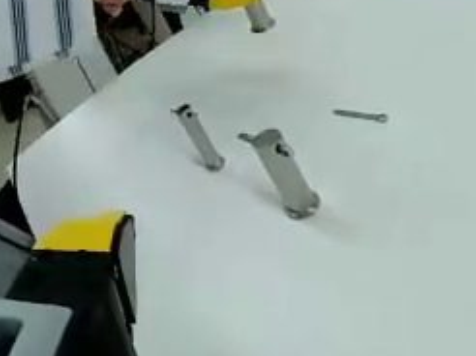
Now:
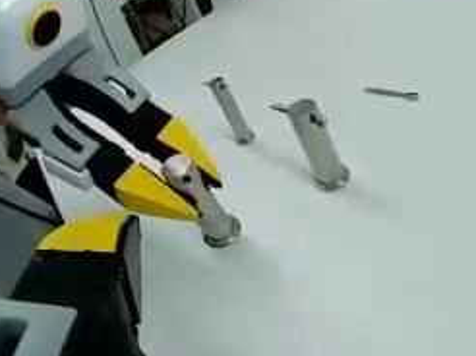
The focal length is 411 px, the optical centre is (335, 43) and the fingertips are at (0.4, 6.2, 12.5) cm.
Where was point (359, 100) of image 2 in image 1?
[328, 122]
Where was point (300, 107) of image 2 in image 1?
[266, 137]
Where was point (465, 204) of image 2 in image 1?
[438, 227]
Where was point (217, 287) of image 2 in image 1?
[191, 316]
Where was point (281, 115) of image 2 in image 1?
[247, 145]
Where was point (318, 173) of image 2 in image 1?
[287, 201]
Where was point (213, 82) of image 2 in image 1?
[181, 109]
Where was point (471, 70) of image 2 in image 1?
[442, 87]
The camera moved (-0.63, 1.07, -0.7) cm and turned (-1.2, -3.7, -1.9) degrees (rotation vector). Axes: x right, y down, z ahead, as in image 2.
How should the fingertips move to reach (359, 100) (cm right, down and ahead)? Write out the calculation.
Same point in image 1: (328, 122)
Lens distortion: too large to triangulate
Depth by eye ≈ 35.4 cm
Right of the camera = (x − centre x) × depth ÷ focal length = (359 − 335) × 35.4 ÷ 411 = 2.1 cm
Down from the camera = (y − centre y) × depth ÷ focal length = (100 − 43) × 35.4 ÷ 411 = 4.9 cm
Offset = (right, down, depth) − fingertips = (2.1, 4.9, 35.4) − (0.4, 6.2, 12.5) = (1.7, -1.3, 22.9) cm
Would the fingertips close on that exact spot? no
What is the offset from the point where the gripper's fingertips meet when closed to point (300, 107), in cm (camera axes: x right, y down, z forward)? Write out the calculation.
Same point in image 1: (266, 137)
Lens distortion: too large to triangulate
Depth by eye ≈ 24.9 cm
Right of the camera = (x − centre x) × depth ÷ focal length = (300 − 335) × 24.9 ÷ 411 = -2.1 cm
Down from the camera = (y − centre y) × depth ÷ focal length = (107 − 43) × 24.9 ÷ 411 = 3.9 cm
Offset = (right, down, depth) − fingertips = (-2.1, 3.9, 24.9) − (0.4, 6.2, 12.5) = (-2.5, -2.3, 12.4) cm
Would the fingertips close on that exact spot? no
